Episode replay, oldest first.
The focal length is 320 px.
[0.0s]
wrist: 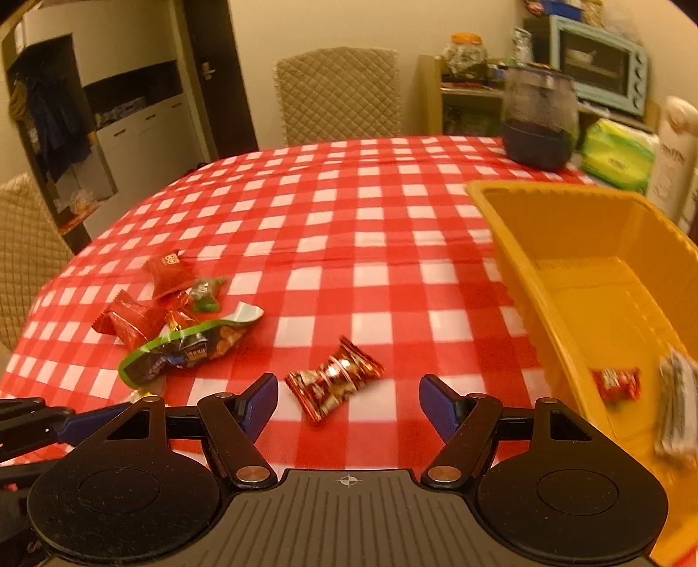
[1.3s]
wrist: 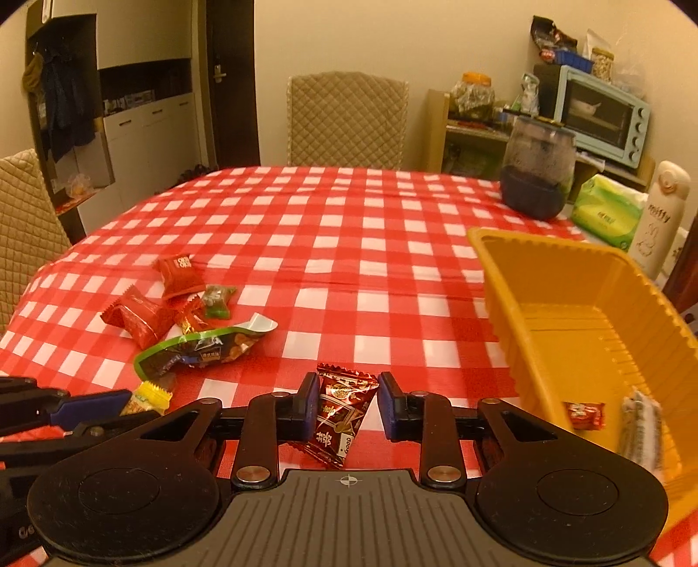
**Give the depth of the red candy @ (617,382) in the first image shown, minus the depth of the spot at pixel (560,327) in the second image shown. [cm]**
-12.6 centimeters

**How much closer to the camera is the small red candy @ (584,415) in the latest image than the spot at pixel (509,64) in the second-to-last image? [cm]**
71.1 centimeters

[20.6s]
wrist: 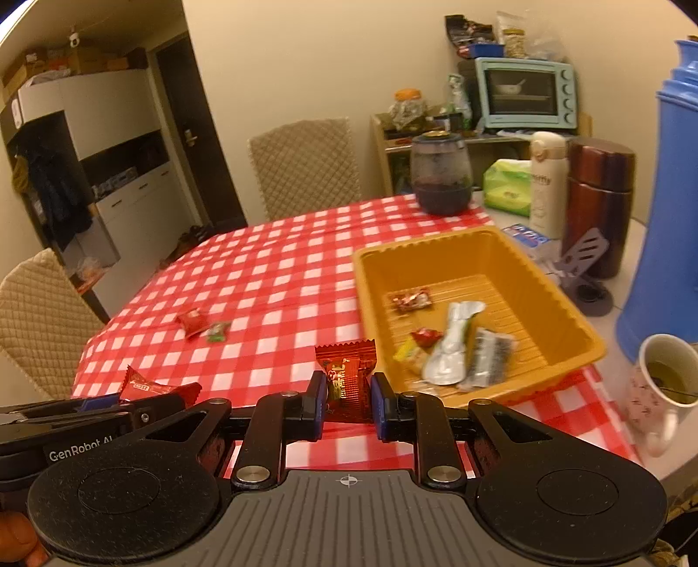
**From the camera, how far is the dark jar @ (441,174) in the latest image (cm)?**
about 57.9 centimeters

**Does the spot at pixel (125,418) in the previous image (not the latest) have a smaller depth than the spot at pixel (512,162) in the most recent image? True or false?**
true

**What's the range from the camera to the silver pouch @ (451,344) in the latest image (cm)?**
about 32.9 centimeters

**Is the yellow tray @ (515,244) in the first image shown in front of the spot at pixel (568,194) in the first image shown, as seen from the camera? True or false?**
true

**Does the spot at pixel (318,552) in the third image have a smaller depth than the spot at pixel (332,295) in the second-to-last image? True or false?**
true

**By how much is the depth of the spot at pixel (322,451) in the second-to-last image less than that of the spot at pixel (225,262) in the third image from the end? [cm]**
18.4 centimeters

